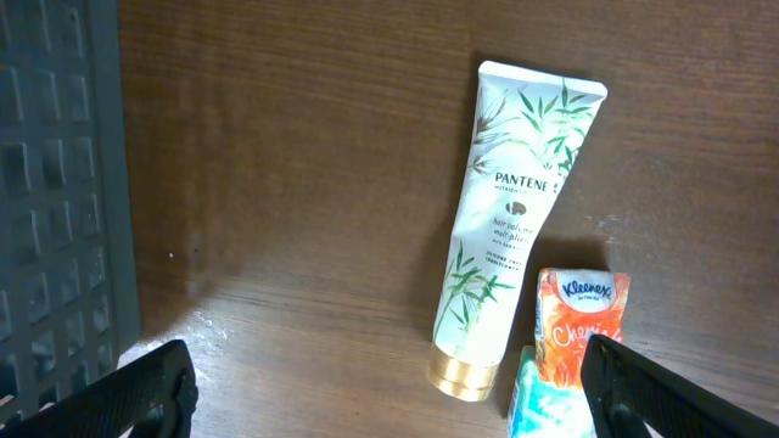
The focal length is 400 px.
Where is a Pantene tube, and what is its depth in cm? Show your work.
Pixel: (537, 107)
Edge pixels: (480, 399), (544, 73)
Size in pixels = √((544 - 480)² + (399 - 73)²) = 332 px
True size ≈ 21.2 cm
Distance from the camera = focal length · true size / size in pixels = 400 · 21.2 / 332 = 25.5 cm
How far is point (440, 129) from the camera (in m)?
0.265
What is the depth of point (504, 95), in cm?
23.8
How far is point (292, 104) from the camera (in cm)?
27.3
